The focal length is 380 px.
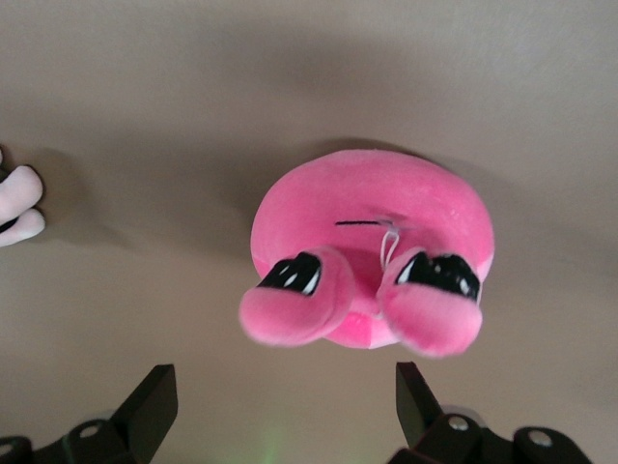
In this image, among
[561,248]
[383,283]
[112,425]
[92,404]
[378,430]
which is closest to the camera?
[112,425]

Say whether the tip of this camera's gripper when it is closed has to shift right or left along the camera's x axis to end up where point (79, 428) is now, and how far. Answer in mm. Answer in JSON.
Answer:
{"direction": "left", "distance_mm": 54}

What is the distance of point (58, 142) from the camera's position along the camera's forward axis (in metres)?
0.405

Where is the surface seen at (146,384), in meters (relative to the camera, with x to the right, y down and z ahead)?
(-0.058, 0.053, 0.131)

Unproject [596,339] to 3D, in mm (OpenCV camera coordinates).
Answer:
(273, 102, 354)

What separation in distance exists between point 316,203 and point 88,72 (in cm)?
28.3

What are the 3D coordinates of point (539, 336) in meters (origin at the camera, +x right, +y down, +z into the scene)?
(0.226, 0.102, 0.367)

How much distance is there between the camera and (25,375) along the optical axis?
63.8 cm

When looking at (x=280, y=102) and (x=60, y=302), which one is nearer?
(x=280, y=102)

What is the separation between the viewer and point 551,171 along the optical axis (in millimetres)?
299

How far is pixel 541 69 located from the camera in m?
0.270

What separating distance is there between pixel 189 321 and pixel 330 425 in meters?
0.236

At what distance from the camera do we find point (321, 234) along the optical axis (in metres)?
0.233

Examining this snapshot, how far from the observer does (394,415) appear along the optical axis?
1.524 feet

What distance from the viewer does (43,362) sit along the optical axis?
1.991 feet

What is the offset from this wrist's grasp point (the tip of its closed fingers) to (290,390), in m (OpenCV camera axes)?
(-0.017, 0.146, 0.326)

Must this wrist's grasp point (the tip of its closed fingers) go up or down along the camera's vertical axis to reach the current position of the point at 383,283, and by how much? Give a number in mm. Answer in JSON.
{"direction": "up", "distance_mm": 34}

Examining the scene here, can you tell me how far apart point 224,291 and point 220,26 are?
276 millimetres

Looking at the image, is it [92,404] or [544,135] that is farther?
[92,404]

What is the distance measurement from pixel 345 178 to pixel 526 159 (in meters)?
0.161

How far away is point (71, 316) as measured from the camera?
0.535 meters

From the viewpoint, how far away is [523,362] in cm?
38.5

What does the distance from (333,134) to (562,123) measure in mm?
178

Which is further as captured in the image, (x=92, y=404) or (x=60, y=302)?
(x=92, y=404)

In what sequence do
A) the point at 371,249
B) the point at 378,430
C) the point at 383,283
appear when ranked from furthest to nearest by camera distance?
the point at 378,430 > the point at 371,249 > the point at 383,283

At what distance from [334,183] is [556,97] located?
0.600 ft

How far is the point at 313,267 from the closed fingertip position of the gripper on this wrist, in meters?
0.056
